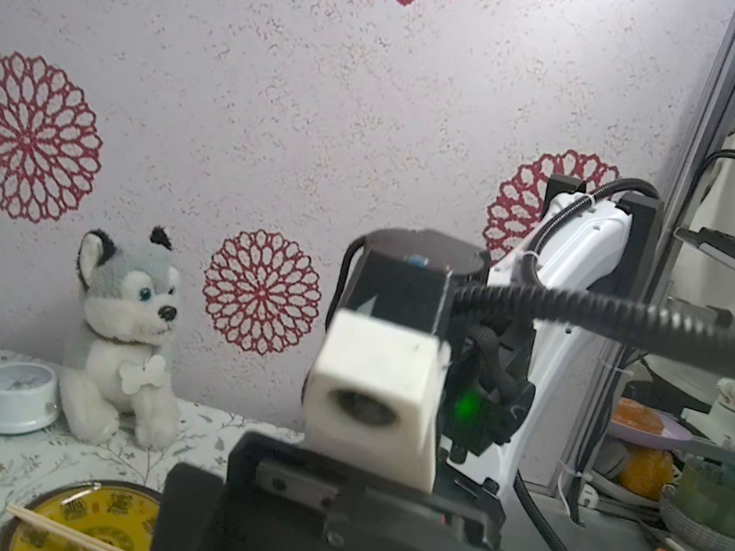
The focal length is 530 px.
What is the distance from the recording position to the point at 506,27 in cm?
68.4

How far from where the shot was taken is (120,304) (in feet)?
1.877

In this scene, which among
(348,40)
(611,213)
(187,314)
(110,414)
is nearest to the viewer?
(611,213)

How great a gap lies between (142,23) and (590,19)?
22.69 inches

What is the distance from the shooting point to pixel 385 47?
2.278 ft

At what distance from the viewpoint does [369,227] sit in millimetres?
733

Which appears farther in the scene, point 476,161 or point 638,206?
point 476,161

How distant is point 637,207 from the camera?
42.4 cm

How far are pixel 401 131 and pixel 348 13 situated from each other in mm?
153

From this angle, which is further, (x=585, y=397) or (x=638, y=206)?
(x=585, y=397)

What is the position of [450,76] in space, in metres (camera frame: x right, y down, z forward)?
(0.106, -0.241, 0.697)

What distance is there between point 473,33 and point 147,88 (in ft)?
1.433

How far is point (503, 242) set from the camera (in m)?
0.729

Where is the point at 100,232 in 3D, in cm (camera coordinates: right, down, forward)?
(-29.5, -4.3, 57.6)

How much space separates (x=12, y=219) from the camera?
755mm

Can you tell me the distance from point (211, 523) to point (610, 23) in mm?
726

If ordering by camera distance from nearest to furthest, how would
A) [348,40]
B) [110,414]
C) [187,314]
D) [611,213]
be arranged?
1. [611,213]
2. [110,414]
3. [348,40]
4. [187,314]

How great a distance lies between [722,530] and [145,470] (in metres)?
0.751

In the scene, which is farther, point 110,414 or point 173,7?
point 173,7

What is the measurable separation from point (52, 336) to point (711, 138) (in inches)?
37.14

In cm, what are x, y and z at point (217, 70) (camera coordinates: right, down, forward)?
(-20.1, -25.4, 70.9)

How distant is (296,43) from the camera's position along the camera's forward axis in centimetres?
69.9

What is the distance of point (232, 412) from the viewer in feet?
2.595
